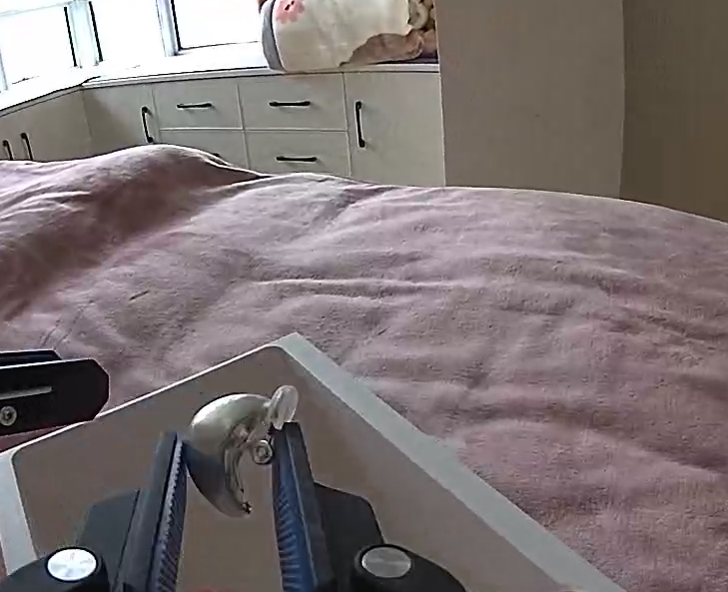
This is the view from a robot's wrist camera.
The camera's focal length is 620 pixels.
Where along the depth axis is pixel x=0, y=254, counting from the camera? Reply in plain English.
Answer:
It's about 57.7 centimeters away.
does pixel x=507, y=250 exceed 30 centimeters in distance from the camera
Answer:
yes
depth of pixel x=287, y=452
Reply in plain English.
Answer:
It's about 11.2 centimeters away.
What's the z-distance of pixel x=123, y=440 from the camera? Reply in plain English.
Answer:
About 29.4 centimeters from the camera.
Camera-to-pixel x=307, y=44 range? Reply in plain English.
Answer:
158.5 centimeters.
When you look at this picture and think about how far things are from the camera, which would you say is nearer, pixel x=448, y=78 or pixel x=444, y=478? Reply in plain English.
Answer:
The closer one is pixel x=444, y=478.
